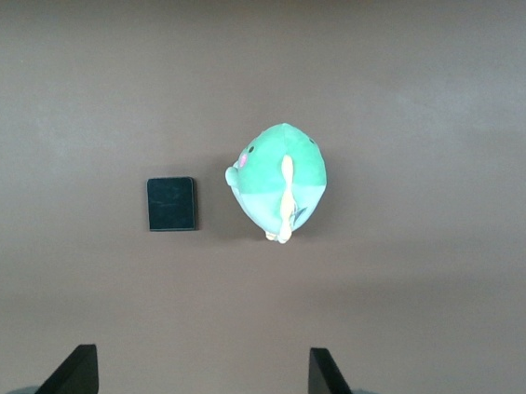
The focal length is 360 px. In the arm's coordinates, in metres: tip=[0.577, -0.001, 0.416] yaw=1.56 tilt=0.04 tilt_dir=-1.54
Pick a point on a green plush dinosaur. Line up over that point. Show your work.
Green plush dinosaur: at (276, 179)
Going straight down, the gripper lands at: (230, 231)
Offset right in the picture: about 0.055 m
Offset up in the picture: about 0.081 m
Picture right, in the arm's axes = (cos(yaw), sin(yaw)) = (cos(1.56), sin(1.56)) = (0.011, 1.000)
Picture up, in the arm's axes = (-sin(yaw), cos(yaw)) = (-1.000, 0.011)
Move = offset right * picture right + offset up * picture up = 0.055 * (0.011, 1.000) + 0.081 * (-1.000, 0.011) = (-0.080, 0.056) m
Goal = tip + move = (0.577, -0.001) + (-0.080, 0.056) = (0.497, 0.055) m
Distance to move = sqrt((-0.080)^2 + 0.056^2) = 0.098 m
Already lined up (within 0.02 m)? 0.098 >= 0.02, so no
